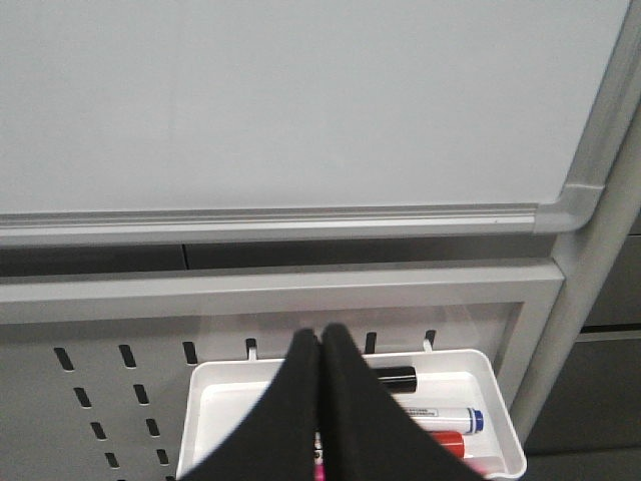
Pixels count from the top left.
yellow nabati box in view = nope
